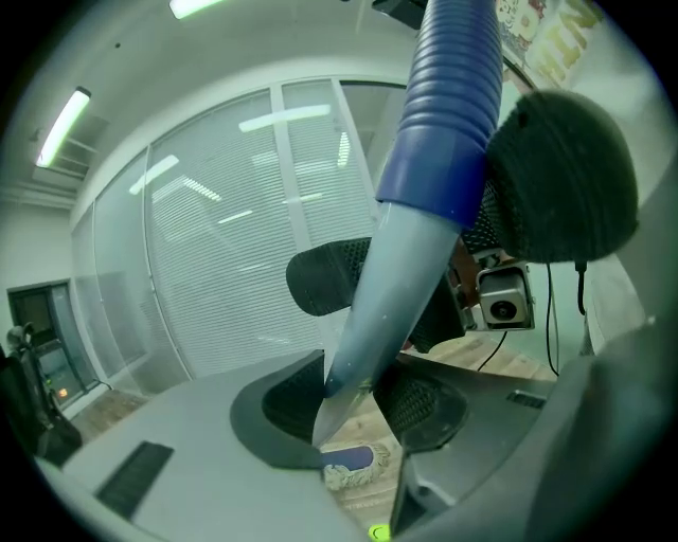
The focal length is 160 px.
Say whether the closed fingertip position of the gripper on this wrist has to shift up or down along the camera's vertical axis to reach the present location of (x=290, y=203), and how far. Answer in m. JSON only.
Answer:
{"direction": "up", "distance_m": 0.449}

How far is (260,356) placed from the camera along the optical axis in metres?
0.935

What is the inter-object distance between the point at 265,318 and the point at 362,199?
3.138 ft

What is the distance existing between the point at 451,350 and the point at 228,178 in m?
2.188

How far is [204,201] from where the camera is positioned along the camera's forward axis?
0.797 m

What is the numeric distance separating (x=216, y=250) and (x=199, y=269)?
185mm

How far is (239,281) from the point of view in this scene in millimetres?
877

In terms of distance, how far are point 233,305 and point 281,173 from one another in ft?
2.866

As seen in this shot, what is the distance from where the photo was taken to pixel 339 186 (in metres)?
0.912

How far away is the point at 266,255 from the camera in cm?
88.6

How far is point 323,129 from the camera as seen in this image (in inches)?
33.57

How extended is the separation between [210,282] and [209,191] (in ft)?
1.949

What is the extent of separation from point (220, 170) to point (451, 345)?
91.04 inches

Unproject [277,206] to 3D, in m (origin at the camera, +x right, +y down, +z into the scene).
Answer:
(-0.391, -0.379, 0.868)

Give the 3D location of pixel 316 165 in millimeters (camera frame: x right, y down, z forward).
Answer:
(-167, -651, 876)

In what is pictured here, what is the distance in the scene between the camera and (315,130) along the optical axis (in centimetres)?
84.6

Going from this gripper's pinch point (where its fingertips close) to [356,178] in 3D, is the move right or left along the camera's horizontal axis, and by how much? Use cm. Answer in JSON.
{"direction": "right", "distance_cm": 7.5}

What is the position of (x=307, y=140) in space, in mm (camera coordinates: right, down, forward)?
(-229, -842, 848)

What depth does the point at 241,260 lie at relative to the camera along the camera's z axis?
867mm

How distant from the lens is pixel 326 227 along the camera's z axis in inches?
36.33

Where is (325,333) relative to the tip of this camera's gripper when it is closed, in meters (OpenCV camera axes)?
(-0.120, 0.351, 0.869)

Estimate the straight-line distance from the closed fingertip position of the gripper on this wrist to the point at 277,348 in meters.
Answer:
1.052
